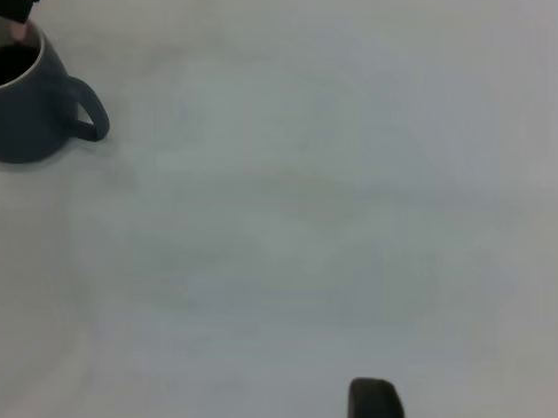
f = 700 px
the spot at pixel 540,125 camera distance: 60.8 centimeters
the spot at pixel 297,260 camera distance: 52.9 centimeters
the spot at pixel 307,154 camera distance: 58.2 centimeters
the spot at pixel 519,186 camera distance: 57.3 centimeters
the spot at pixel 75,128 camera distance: 57.2 centimeters
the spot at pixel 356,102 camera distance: 61.4 centimeters
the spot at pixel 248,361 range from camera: 48.5 centimeters
